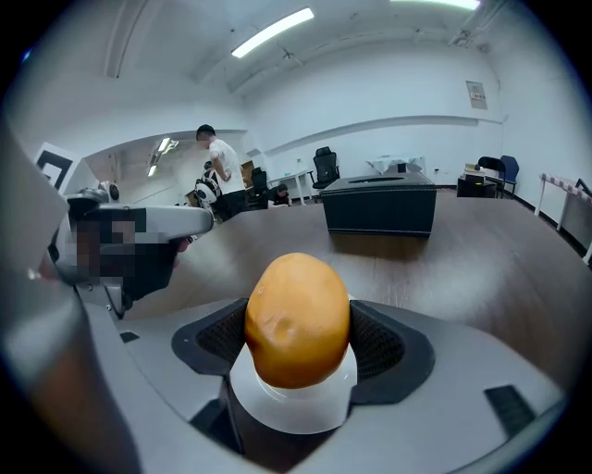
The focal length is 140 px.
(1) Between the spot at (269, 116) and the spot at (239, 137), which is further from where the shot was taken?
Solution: the spot at (239, 137)
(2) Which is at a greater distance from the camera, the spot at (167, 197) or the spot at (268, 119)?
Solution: the spot at (167, 197)
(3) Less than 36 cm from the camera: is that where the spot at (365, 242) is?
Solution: yes
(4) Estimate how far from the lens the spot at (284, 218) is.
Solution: 50 cm
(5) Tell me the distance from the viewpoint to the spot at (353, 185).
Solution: 25 cm
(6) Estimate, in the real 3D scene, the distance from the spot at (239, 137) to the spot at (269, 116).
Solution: 124 cm
